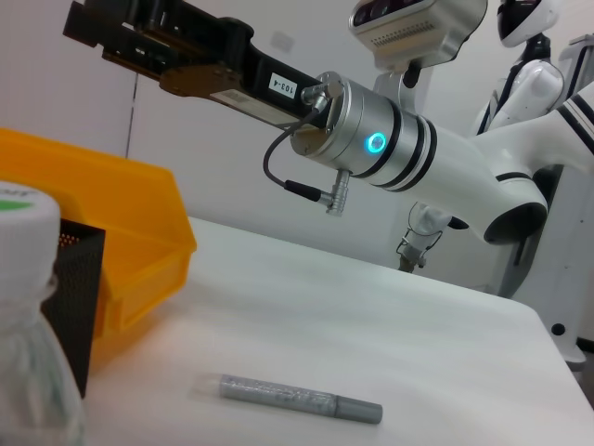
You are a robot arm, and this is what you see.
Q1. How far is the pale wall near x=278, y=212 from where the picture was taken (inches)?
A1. 32.2 in.

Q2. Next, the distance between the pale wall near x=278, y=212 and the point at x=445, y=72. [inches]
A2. 66.1 in.

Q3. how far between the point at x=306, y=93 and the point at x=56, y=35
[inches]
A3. 18.4 in.

